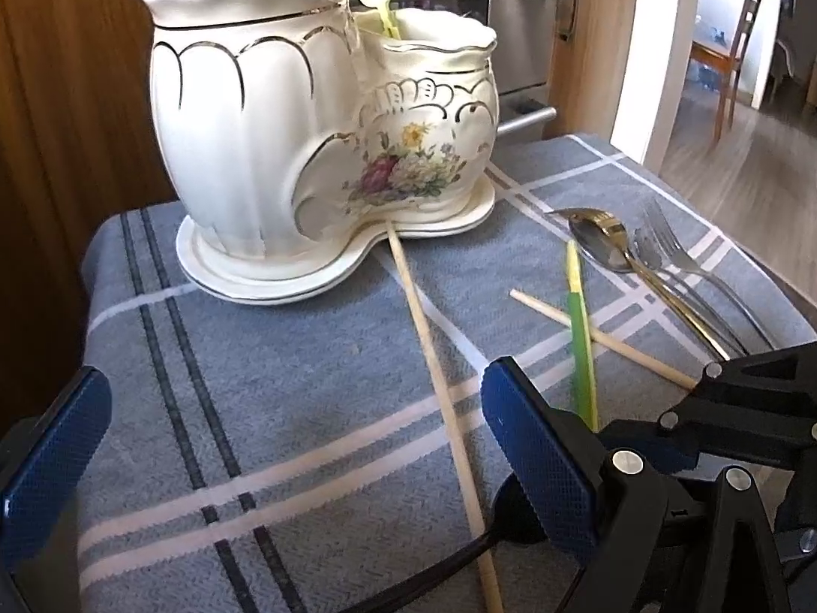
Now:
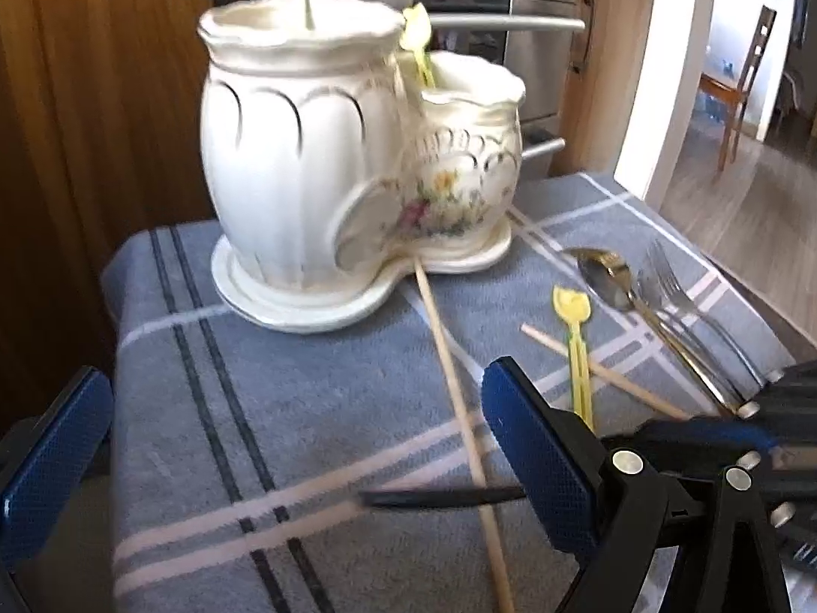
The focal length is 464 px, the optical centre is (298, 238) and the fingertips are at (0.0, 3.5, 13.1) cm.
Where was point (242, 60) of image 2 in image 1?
[179, 15]
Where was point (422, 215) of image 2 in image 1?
[391, 174]
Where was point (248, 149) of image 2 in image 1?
[191, 108]
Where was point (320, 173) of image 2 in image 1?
[268, 128]
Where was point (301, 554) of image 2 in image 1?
[268, 545]
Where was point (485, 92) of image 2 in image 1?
[450, 39]
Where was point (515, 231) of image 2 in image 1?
[500, 194]
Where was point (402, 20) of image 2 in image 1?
out of view
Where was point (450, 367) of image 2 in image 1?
[426, 334]
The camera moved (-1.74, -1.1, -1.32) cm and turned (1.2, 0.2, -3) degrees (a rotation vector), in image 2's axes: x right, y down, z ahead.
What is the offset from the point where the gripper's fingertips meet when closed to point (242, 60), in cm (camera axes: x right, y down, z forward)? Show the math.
Match in image 1: (179, 15)
Lens distortion: too large to triangulate
Depth by eye ≈ 15.6 cm
Right of the camera ≈ -2.0 cm
Down from the camera ≈ -6.3 cm
Offset = (right, down, depth) - fingertips = (-2.0, -6.3, 15.6) - (0.0, 3.5, 13.1) = (-2.0, -9.8, 2.5) cm
If I closed now, would that point be between the fingertips? no
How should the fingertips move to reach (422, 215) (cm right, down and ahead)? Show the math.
Match in image 1: (391, 174)
Lens distortion: small
Corrected for the turn = (391, 174) rotated by (-1.2, -0.2, 3) degrees = (392, 189)
Disparity in x = 392 - 422 = -30 px
Pixels from centre = 392 - 298 = 94 px
Depth = (focal length * move right - pixels from centre * move ahead) / disparity = (464 * (-1.74) - 94 * (-1.32)) / (-30) = (-807.36 - (-124.08)) / (-30) = -683.28 / (-30) = 22.8 cm
Right of the camera ≈ 6.3 cm
Down from the camera ≈ -1.1 cm
Offset = (right, down, depth) - fingertips = (6.3, -1.1, 22.8) - (0.0, 3.5, 13.1) = (6.3, -4.6, 9.7) cm
If I closed now, would that point be between the fingertips? no
